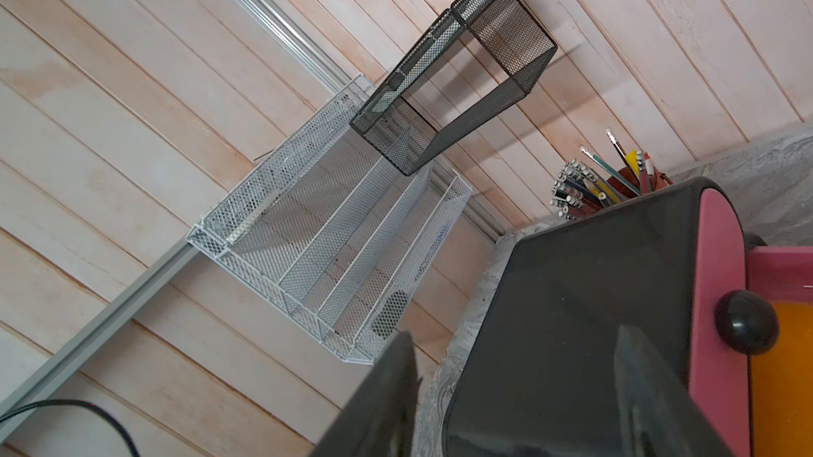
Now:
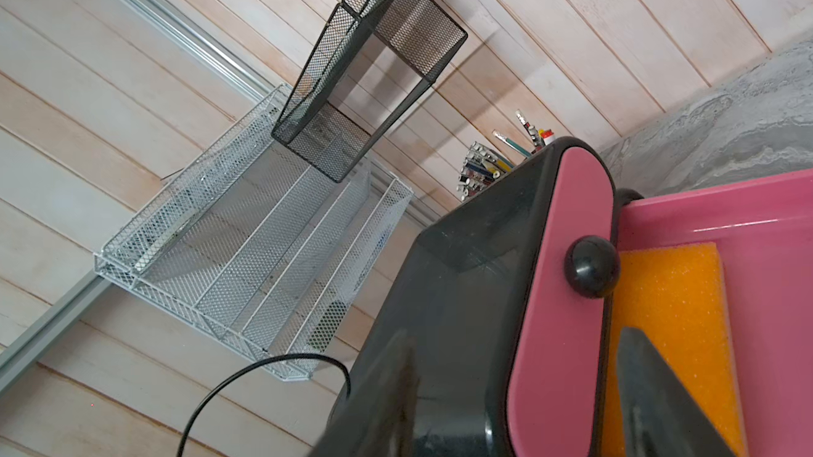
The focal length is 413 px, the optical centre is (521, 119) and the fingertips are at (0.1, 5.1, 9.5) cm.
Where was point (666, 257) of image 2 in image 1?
[798, 312]
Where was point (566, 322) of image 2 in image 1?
[724, 377]
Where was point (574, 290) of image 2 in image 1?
[726, 344]
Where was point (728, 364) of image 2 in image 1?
out of view
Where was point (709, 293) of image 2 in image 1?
out of view
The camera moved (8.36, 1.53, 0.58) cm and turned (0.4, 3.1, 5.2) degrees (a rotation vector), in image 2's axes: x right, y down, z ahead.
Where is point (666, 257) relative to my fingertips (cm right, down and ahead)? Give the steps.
Match in image 1: (798, 312)
Lens distortion: small
With the camera's turn undone = (798, 312) rotated by (-0.4, -3.1, -5.2) degrees = (783, 285)
Disparity in x = 783 − 666 = 117 px
Pixels from centre = 783 − 521 = 262 px
Depth = (focal length × move right − pixels from centre × move ahead) / disparity = (413 × 8.36 − 262 × 0.58) / 117 = (3452.68 − 151.96) / 117 = 3300.72 / 117 = 28.2 cm
Right of the camera ≈ 9.9 cm
Down from the camera ≈ 8.8 cm
From the fingertips = (right, down, depth) − fingertips = (9.9, 8.8, 28.2) − (0.1, 5.1, 9.5) = (9.8, 3.7, 18.7) cm
Would the fingertips close on that exact spot? no
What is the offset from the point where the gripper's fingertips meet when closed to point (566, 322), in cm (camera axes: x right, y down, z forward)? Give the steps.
Match in image 1: (724, 377)
Lens distortion: small
With the camera's turn undone = (724, 377) rotated by (-0.4, -3.1, -5.2) degrees = (720, 356)
Disparity in x = 720 − 566 = 154 px
Pixels from centre = 720 − 521 = 199 px
Depth = (focal length × move right − pixels from centre × move ahead) / disparity = (413 × 8.36 − 199 × 0.58) / 154 = (3452.68 − 115.42) / 154 = 3337.26 / 154 = 21.7 cm
Right of the camera ≈ 2.4 cm
Down from the camera ≈ 10.0 cm
From the fingertips = (right, down, depth) − fingertips = (2.4, 10.0, 21.7) − (0.1, 5.1, 9.5) = (2.3, 4.9, 12.2) cm
Would the fingertips close on that exact spot? no
